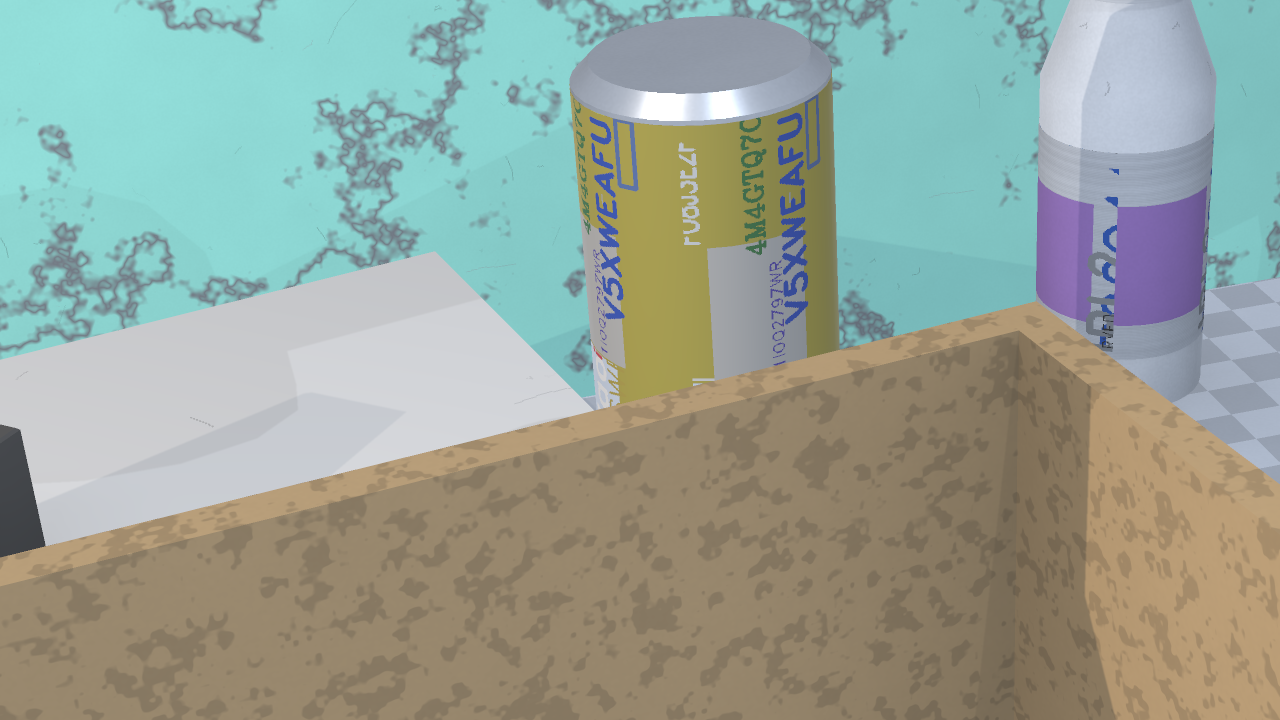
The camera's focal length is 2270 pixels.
Prompt: Which has more distance from the camera: the surface at (x=1276, y=541) or the surface at (x=1118, y=314)?
Response: The surface at (x=1118, y=314)

Prompt: depth from camera for the surface at (x=1166, y=185)
Measure in inches.
Response: Approx. 22 inches

Prompt: Checking: how far is the surface at (x=268, y=369) from the surface at (x=115, y=352)? Measure in inches.
Response: Approx. 2 inches

